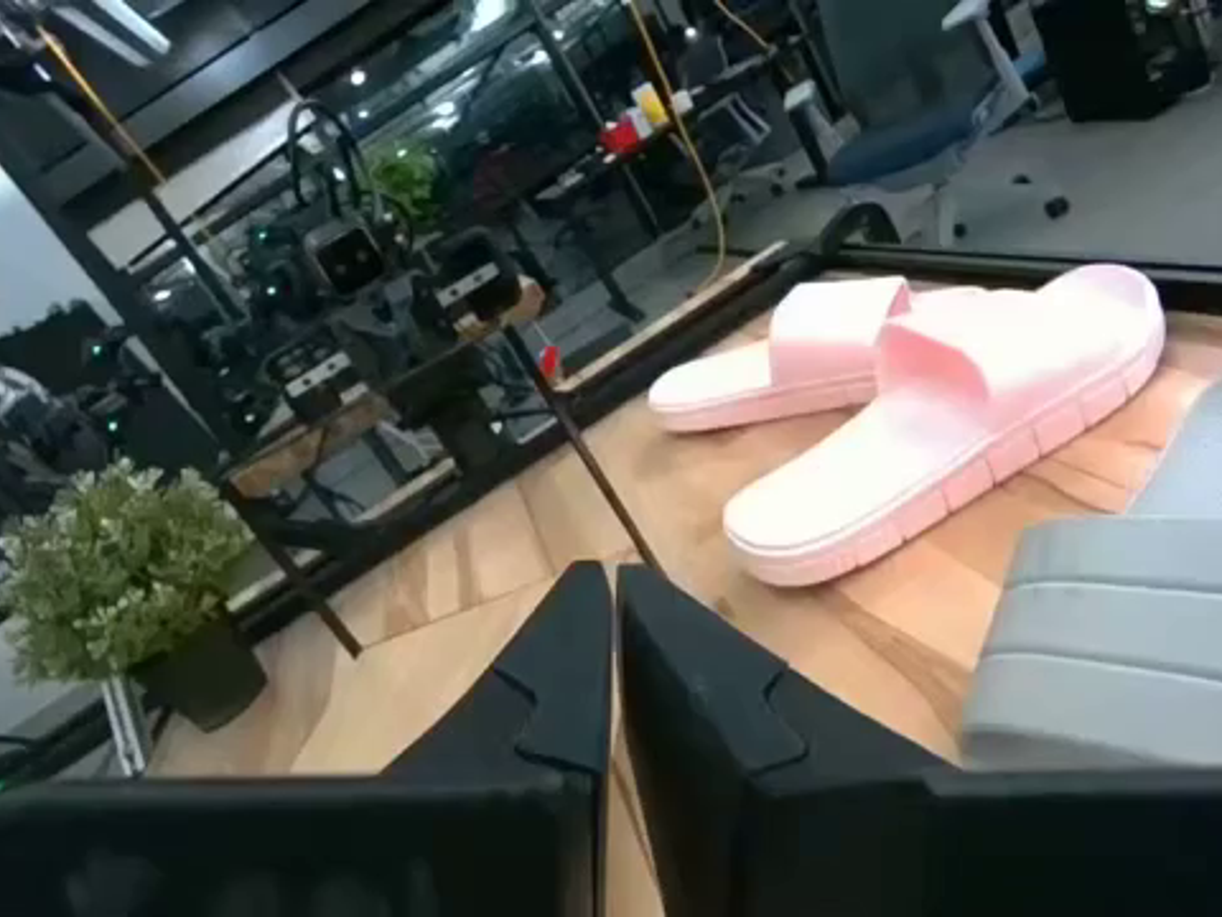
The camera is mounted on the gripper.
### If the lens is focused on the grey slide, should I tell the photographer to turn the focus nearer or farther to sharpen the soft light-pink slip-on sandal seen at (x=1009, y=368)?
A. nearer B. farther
B

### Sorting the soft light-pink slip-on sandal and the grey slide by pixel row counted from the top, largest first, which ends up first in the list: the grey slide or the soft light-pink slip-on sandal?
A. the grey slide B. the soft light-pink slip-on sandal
A

